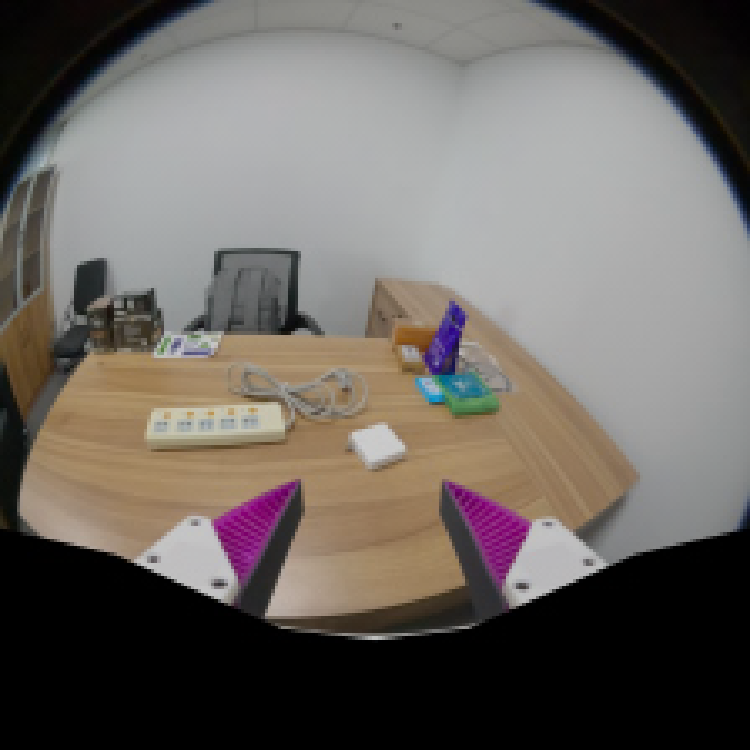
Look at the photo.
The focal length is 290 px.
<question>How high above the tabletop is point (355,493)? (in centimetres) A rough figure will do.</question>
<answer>roughly 0 cm</answer>
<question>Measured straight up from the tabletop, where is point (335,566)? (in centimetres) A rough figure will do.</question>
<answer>roughly 0 cm</answer>
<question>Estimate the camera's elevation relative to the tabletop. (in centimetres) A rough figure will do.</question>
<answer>roughly 40 cm</answer>
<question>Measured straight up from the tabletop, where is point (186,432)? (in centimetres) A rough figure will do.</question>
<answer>roughly 3 cm</answer>
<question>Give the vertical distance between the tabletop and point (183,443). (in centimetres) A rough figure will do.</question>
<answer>roughly 2 cm</answer>
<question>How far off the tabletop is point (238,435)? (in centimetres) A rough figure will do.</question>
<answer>roughly 3 cm</answer>
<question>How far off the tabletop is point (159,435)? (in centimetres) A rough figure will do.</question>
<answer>roughly 3 cm</answer>
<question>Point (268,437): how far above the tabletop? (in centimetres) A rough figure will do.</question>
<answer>roughly 2 cm</answer>
